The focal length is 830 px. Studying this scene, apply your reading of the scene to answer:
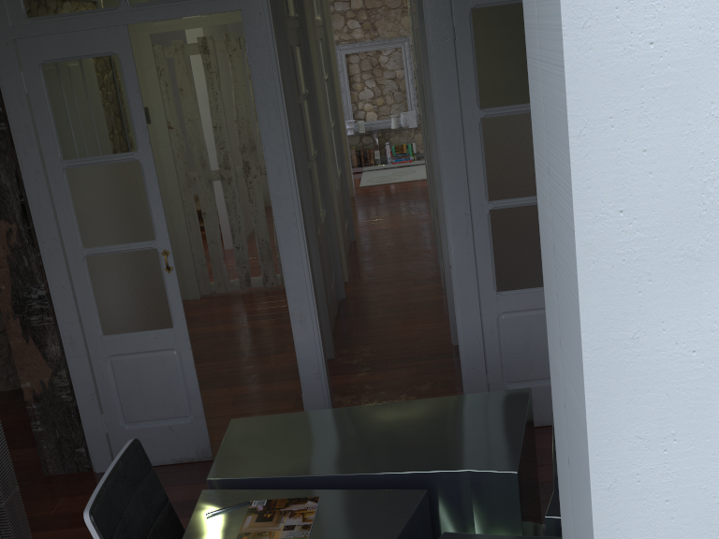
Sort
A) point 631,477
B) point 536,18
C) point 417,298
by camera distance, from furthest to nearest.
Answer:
point 417,298 > point 631,477 > point 536,18

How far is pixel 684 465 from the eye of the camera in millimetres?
1020

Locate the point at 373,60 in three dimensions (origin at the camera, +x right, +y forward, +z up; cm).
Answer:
(20, 1186, 301)

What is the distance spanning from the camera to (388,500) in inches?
99.8

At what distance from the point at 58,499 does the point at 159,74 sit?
3.61 metres

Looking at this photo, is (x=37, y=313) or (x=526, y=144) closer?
(x=526, y=144)

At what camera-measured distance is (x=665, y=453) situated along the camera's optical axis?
1.02m

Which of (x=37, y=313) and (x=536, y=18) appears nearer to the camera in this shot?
(x=536, y=18)

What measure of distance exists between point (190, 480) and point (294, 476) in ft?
5.14

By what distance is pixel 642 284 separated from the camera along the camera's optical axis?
0.95m

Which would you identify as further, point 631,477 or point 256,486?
point 256,486

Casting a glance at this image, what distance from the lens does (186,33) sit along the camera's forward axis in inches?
314

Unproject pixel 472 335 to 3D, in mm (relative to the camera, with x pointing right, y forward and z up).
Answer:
(550, 4036, -321)

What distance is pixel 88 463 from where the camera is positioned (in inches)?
172

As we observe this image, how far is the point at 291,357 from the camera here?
18.1 ft

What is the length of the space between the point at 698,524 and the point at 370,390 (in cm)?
385

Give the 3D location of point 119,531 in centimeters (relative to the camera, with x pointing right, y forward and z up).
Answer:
(-66, 232, -72)

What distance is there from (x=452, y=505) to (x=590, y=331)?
1.84m

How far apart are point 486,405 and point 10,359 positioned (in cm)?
374

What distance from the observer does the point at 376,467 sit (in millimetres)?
2728

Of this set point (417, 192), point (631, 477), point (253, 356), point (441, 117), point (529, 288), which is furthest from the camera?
point (417, 192)

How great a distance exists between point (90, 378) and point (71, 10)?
5.79 ft

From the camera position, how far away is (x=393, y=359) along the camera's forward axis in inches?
207
